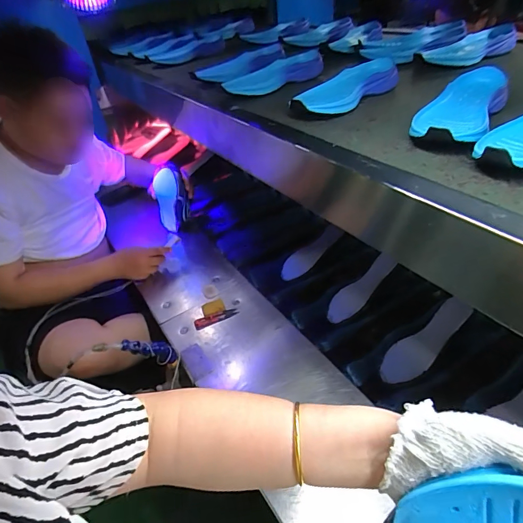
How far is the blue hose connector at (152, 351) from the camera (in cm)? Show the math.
Opposite edges: (121, 350), (176, 352)
Physical size ≈ 10.5 cm
Size in pixels = √((176 - 121)² + (352 - 350)²) = 55 px
Focal length ≈ 390 px
Depth = focal length × physical size / size in pixels = 390 × 10.5 / 55 = 74.5 cm
